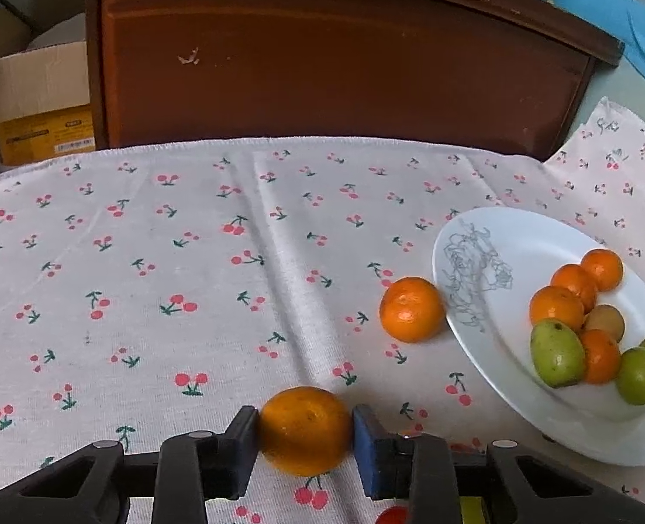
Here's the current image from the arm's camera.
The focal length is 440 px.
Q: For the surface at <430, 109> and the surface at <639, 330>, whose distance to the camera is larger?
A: The surface at <430, 109>
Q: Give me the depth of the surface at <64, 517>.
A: 5.5 cm
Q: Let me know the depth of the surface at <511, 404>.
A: 17.1 cm
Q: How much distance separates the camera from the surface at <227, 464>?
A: 9.6 cm
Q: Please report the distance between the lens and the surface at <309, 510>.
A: 13.8 cm
